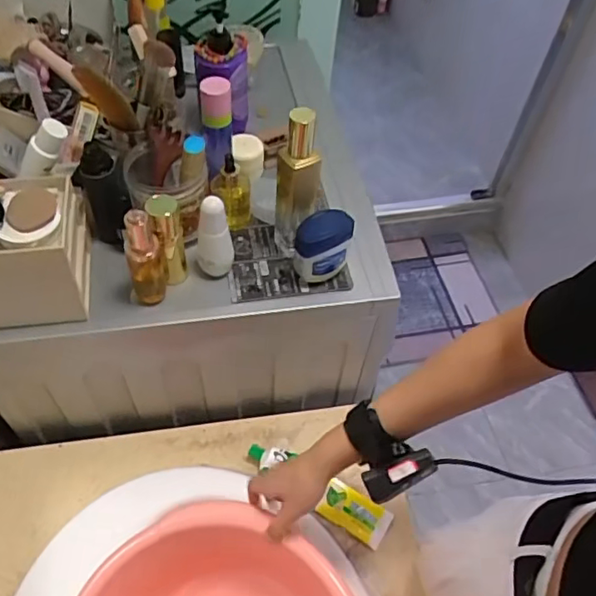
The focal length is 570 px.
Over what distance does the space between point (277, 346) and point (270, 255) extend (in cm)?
11.8

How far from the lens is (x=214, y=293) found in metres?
0.69

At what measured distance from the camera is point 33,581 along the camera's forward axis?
2.143 ft

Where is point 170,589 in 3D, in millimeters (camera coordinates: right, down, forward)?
(-162, 370, 691)

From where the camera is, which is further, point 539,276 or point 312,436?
point 539,276

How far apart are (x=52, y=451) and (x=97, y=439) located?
0.07 metres

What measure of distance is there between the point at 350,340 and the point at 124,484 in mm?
355

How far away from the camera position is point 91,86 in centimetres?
66.8

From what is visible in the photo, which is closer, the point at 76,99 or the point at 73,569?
the point at 73,569

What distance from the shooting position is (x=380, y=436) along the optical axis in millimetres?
551

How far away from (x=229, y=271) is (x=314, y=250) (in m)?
0.12

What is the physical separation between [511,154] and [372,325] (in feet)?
4.36

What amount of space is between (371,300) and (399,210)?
4.520 feet

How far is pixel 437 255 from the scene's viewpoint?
6.748 ft

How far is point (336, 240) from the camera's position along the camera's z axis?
0.66 meters

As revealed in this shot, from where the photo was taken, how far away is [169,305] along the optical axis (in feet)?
2.21

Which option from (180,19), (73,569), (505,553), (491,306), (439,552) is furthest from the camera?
(491,306)

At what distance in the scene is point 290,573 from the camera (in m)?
0.73

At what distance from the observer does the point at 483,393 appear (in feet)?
1.68

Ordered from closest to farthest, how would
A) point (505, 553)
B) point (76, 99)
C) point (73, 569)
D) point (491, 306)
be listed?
point (505, 553) → point (73, 569) → point (76, 99) → point (491, 306)

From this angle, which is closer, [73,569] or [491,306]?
[73,569]

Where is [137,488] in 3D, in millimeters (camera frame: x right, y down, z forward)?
(-214, 254, 734)

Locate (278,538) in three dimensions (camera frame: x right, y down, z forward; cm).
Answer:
(-2.2, 26.7, 61.8)
